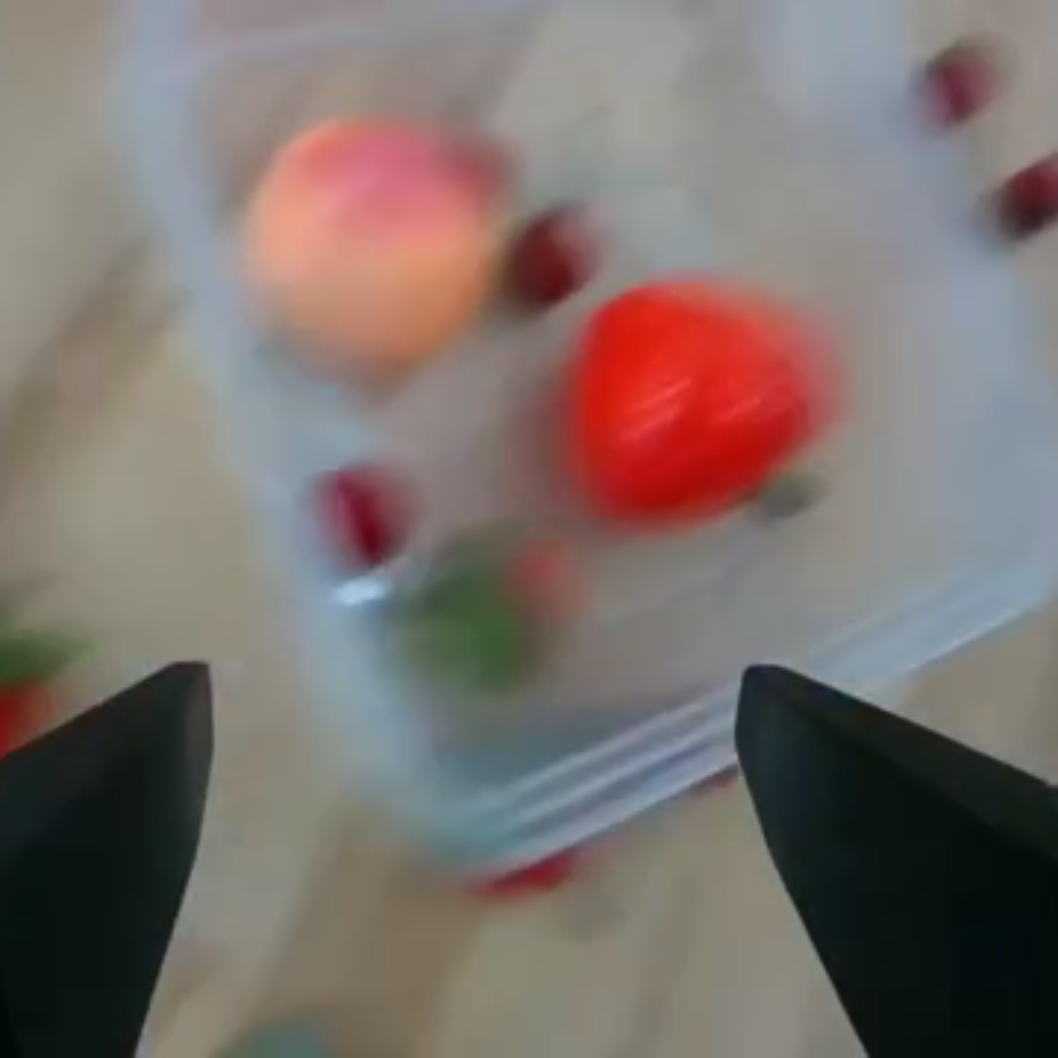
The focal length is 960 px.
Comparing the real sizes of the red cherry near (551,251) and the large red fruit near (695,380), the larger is the large red fruit.
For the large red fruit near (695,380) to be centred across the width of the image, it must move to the left.
